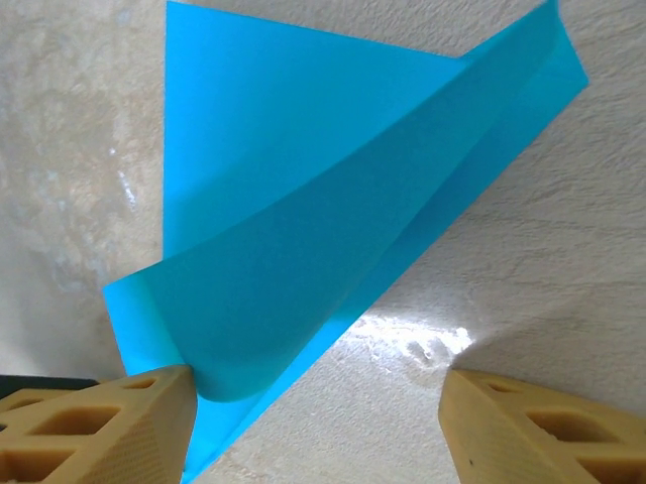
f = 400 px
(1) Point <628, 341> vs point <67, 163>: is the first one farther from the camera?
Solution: No
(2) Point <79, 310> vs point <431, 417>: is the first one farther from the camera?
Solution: Yes
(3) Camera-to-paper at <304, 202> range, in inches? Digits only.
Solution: 3.4
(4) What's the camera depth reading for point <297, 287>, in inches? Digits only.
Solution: 3.6
